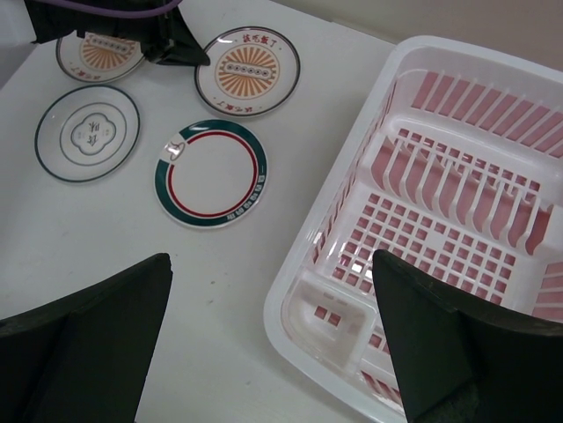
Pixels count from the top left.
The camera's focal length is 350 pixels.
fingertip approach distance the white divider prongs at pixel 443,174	25.6 centimetres
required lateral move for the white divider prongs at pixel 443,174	right
